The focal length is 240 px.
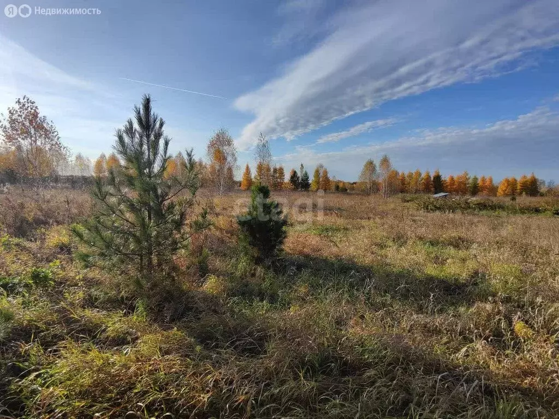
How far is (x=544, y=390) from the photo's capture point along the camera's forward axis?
2109 mm

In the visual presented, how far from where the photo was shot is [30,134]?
10.4 metres

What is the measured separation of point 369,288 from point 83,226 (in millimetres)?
4426

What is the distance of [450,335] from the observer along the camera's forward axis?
295 centimetres

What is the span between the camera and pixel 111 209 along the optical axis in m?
3.23

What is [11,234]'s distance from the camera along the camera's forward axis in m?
6.30

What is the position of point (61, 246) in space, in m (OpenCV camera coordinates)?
(-5.01, 0.85, 5.46)

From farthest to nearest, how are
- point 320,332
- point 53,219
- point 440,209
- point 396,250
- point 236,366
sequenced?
point 440,209 → point 53,219 → point 396,250 → point 320,332 → point 236,366

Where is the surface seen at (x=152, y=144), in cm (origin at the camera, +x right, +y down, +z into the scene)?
(-190, -97, 354)

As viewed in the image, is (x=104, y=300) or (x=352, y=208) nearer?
(x=104, y=300)

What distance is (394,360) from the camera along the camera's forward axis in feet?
7.89

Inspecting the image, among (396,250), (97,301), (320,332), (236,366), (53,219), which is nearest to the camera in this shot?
(236,366)

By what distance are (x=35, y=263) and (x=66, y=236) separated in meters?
1.48

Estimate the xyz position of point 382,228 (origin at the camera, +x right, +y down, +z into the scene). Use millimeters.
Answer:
(3760, 688, 8688)

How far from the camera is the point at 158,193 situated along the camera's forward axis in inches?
135

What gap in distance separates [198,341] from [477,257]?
618cm

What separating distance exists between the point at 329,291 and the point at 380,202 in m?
17.2

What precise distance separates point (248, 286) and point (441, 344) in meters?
2.90

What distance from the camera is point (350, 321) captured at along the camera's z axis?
3.11 meters

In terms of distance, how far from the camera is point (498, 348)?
2783mm

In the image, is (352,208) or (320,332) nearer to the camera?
(320,332)

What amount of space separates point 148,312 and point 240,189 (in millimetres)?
33979

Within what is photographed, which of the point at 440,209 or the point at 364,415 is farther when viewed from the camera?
the point at 440,209
